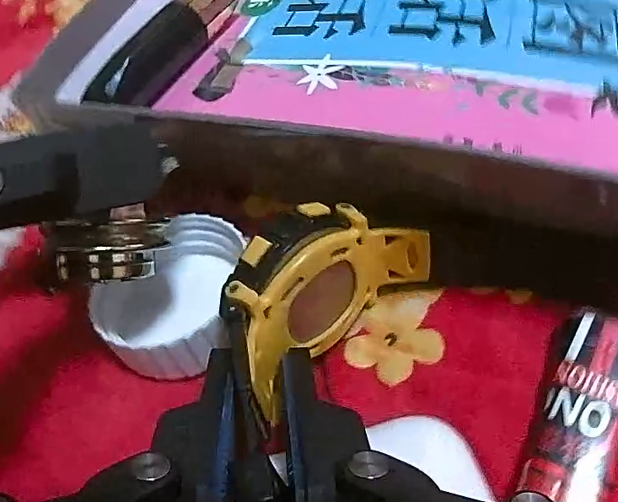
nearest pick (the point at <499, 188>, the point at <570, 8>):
point at <499, 188>
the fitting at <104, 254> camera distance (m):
0.116
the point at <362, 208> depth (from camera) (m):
0.147
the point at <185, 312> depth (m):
0.146
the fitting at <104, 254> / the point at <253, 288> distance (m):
0.036
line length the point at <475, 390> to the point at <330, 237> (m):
0.053
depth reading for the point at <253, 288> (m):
0.118
